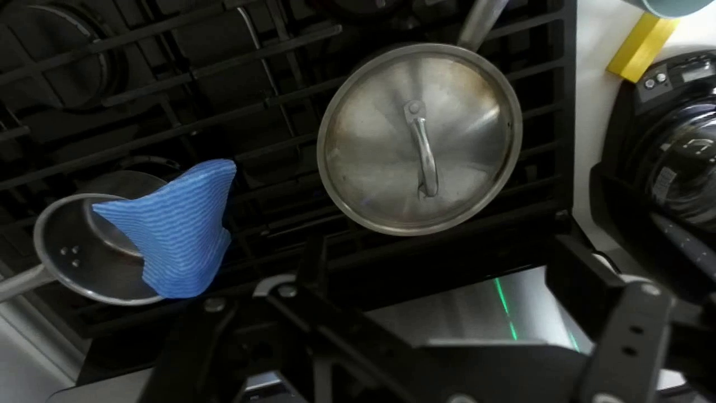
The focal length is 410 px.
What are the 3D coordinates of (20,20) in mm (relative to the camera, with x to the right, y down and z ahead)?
(-337, -182, 407)

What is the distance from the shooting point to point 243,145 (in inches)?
19.13

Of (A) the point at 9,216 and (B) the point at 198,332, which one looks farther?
(A) the point at 9,216

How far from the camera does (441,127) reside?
364mm

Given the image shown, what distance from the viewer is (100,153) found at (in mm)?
483

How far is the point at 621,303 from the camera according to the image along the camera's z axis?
0.354ft

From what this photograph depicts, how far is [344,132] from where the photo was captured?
1.226ft

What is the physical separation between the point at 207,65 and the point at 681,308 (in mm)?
444

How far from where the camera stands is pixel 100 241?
0.513 m

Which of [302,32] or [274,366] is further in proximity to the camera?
[302,32]

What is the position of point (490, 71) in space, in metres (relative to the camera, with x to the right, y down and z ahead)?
(0.111, -0.114, 0.350)

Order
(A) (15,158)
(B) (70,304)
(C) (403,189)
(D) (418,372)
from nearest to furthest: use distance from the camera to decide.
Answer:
(D) (418,372), (C) (403,189), (A) (15,158), (B) (70,304)

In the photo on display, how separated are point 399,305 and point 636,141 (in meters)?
0.364

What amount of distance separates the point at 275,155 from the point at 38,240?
0.260 m

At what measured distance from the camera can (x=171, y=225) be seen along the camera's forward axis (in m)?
0.418

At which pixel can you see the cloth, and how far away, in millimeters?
(180, 234), 427 millimeters

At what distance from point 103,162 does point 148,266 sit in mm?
137

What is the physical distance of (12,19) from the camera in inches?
16.02
